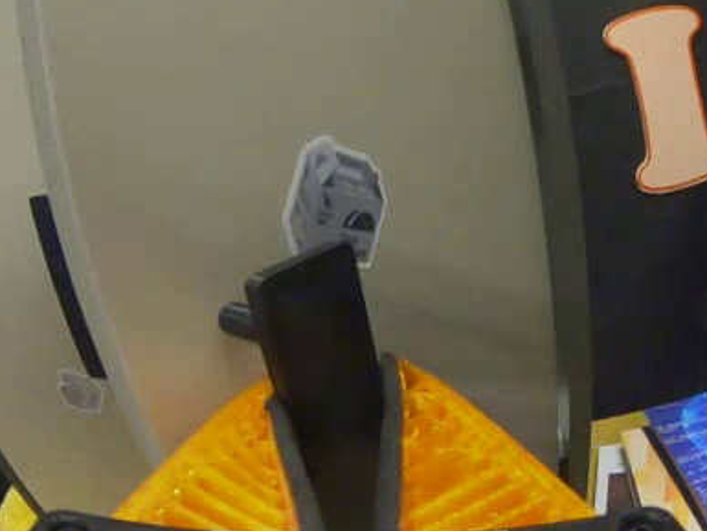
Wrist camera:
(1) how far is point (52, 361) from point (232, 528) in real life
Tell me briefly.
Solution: The distance is about 376 mm.
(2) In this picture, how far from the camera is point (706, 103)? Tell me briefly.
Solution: I'd estimate 776 mm.
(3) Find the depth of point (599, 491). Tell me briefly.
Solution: I'd say 708 mm.
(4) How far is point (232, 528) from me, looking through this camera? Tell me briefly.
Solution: Close to 95 mm.
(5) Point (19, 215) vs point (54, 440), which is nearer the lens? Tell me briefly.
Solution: Point (19, 215) is closer to the camera.
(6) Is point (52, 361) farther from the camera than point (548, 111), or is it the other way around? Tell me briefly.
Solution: Point (52, 361) is further.
